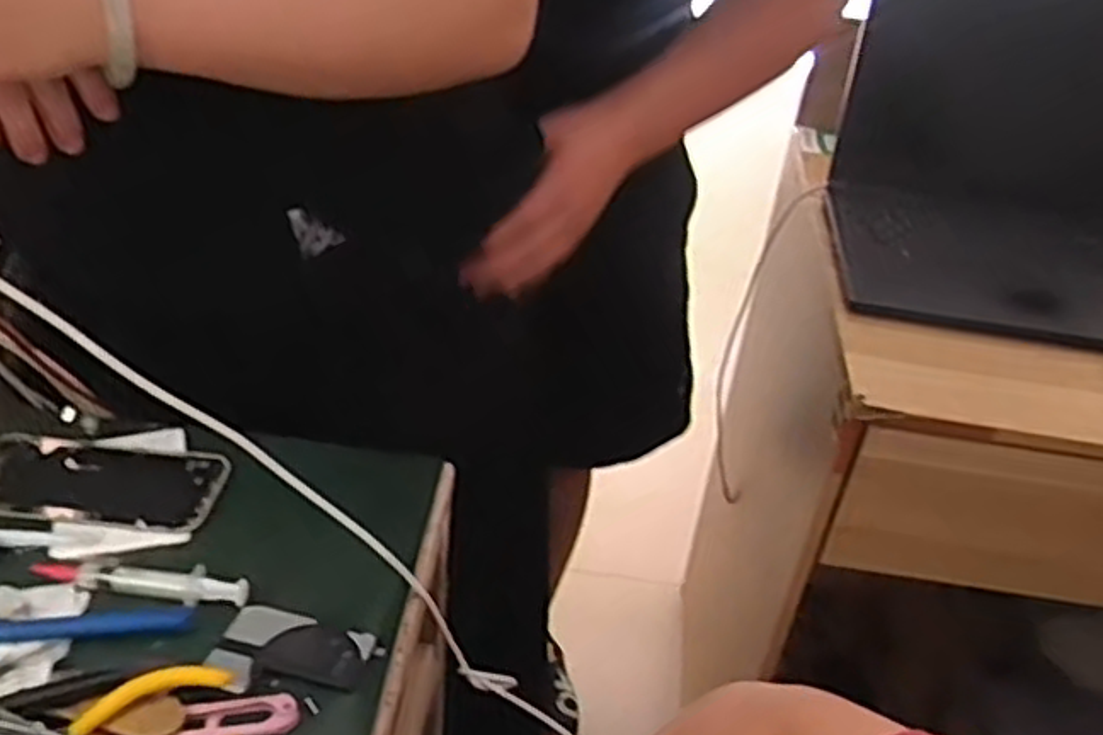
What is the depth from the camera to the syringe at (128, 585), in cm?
53.6
